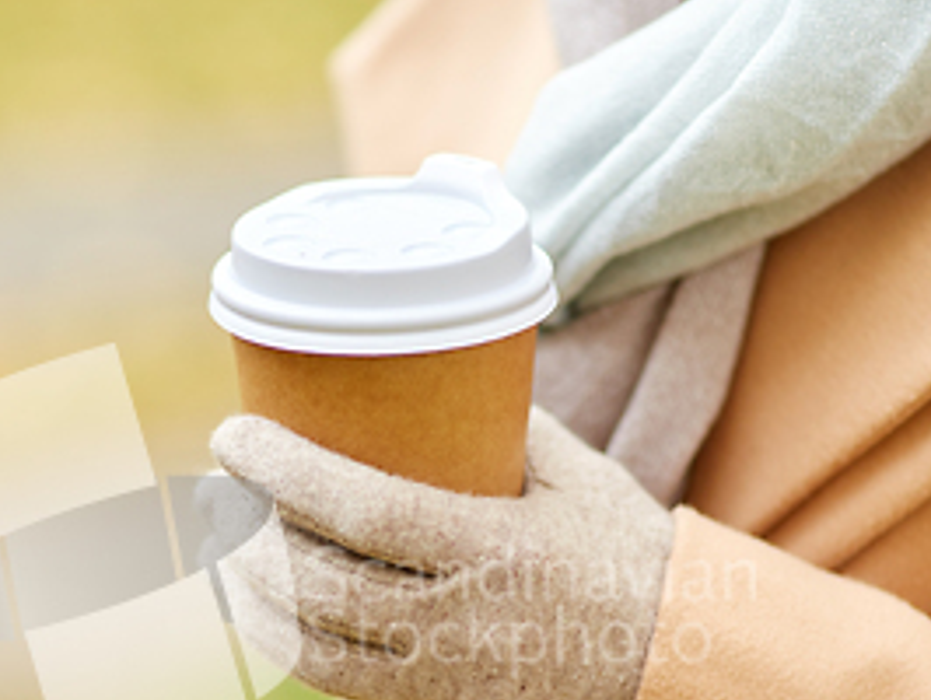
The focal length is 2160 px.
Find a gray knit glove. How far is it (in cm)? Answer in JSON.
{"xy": [453, 600], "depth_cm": 56.0}
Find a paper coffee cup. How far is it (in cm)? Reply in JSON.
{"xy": [393, 320], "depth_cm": 53.7}
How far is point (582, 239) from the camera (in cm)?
62.4
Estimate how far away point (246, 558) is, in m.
0.575
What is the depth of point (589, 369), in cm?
65.5
